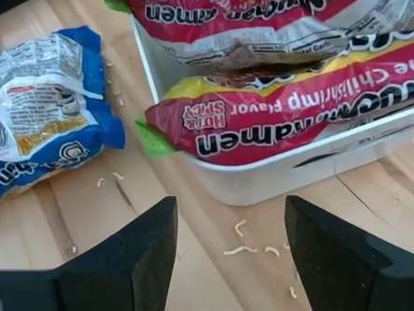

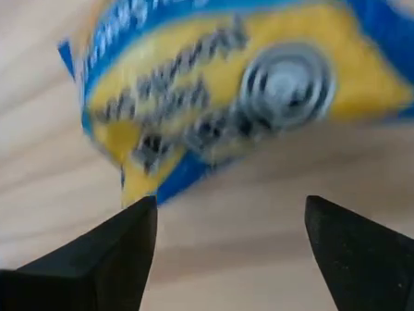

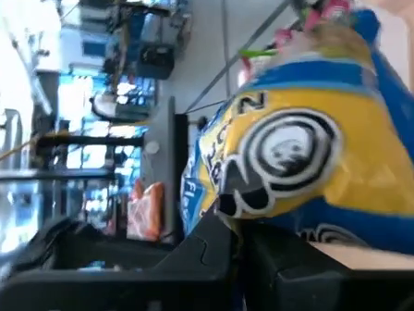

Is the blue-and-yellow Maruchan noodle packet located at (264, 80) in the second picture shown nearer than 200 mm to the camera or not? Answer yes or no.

yes

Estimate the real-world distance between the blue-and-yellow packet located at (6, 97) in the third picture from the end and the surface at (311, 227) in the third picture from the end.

184 mm

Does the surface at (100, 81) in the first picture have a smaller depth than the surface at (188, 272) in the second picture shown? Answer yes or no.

no

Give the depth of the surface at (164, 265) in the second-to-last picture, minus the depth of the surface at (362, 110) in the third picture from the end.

71 mm

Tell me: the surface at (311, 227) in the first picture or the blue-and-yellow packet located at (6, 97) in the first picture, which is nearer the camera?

the surface at (311, 227) in the first picture

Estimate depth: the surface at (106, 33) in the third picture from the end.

239 mm

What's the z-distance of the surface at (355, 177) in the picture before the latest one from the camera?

126 mm

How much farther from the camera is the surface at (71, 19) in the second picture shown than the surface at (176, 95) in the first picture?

77 mm

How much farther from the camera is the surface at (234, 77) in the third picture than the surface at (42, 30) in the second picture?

2648 mm

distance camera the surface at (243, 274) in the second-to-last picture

155 mm

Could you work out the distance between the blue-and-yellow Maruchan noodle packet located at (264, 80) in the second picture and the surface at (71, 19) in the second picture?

162 mm

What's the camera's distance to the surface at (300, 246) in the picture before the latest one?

140 mm

